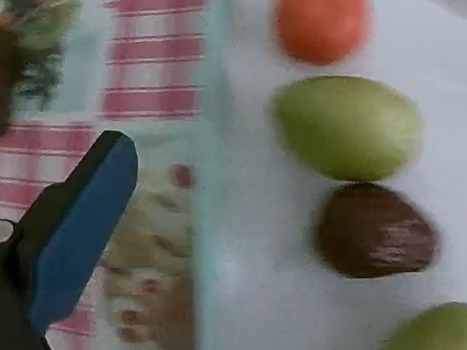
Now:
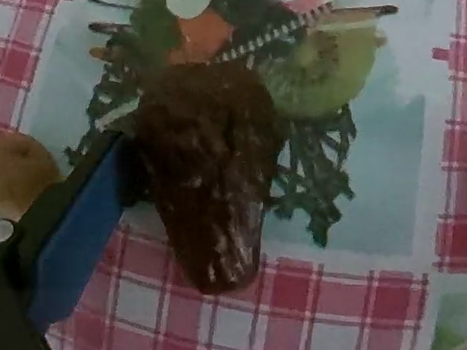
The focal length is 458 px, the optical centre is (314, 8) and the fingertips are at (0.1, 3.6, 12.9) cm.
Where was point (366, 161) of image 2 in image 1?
[68, 65]
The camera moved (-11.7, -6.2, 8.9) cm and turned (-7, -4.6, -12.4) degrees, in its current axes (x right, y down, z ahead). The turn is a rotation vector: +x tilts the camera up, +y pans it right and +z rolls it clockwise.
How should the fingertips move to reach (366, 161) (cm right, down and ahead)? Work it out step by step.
In image 1: (68, 65)
Lens distortion: too large to triangulate
Depth ~ 11.6 cm
Right of the camera ~ 1.4 cm
Down from the camera ~ 4.1 cm
Offset = (right, down, depth) - fingertips = (1.4, 4.1, 11.6) - (0.1, 3.6, 12.9) = (1.3, 0.5, -1.3) cm
Between the fingers? yes
